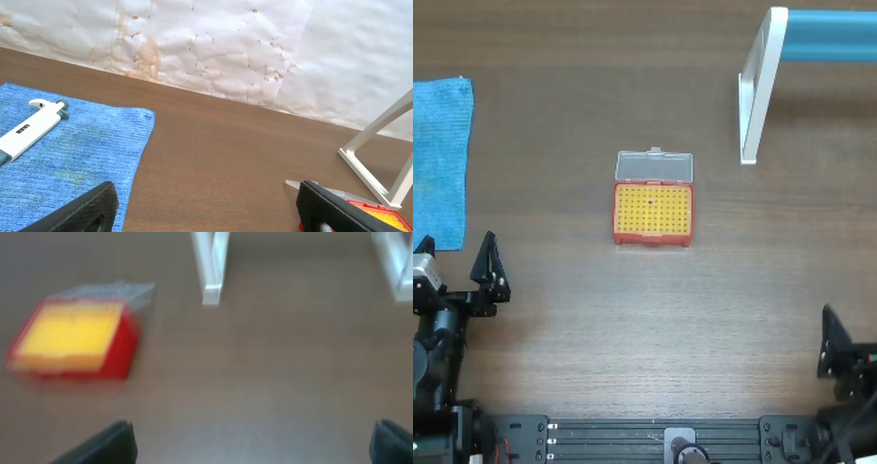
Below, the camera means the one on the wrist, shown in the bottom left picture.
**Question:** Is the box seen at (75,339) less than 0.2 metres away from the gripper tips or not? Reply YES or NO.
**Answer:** NO.

